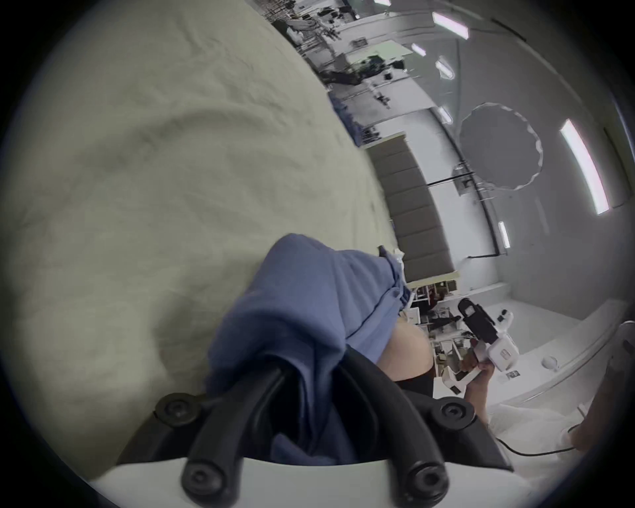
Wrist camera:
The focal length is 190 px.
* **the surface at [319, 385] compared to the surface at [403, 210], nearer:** the surface at [319, 385]
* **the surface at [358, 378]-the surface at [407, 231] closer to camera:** the surface at [358, 378]
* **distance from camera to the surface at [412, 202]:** 1.181 m
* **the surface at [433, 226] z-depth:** 1.103 m
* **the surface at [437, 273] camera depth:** 1.081 m
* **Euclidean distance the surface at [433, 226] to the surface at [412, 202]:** 0.221 m
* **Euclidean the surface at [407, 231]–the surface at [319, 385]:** 1.299 m
